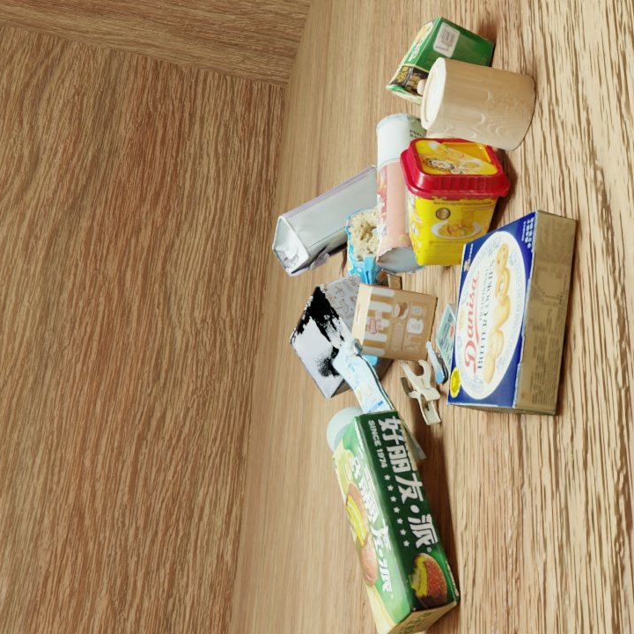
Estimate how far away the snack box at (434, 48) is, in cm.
104.3
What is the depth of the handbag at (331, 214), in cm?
138.9
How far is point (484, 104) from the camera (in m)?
0.866
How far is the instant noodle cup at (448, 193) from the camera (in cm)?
93.9
